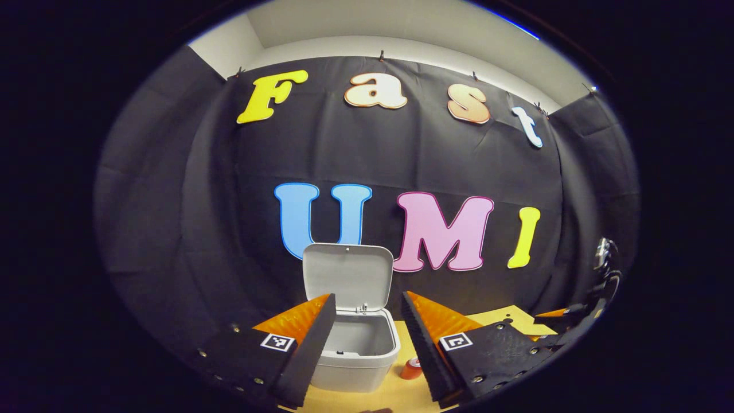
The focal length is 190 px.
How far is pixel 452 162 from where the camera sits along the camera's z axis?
583mm

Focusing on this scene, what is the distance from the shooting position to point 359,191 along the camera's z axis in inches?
23.54

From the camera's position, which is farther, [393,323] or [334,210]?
[334,210]

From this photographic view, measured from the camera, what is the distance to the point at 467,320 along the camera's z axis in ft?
0.274

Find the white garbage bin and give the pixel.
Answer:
(356, 350)

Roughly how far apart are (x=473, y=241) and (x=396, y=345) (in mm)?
490

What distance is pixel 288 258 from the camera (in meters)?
0.618

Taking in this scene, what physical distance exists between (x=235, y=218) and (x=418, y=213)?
27.40 inches

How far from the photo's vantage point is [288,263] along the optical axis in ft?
2.035

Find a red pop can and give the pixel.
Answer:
(411, 368)

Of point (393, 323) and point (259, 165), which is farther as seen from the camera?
point (259, 165)

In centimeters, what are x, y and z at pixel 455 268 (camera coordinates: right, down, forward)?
(32.8, 24.3, 58.6)

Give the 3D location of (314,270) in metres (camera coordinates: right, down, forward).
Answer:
(-0.112, 0.149, 0.369)

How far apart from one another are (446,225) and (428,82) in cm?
70.7

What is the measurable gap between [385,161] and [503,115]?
0.666m

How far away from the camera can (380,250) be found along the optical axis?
0.378 metres

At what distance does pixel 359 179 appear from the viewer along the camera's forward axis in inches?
23.61

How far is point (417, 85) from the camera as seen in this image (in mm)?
594

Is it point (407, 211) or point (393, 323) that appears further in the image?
point (407, 211)
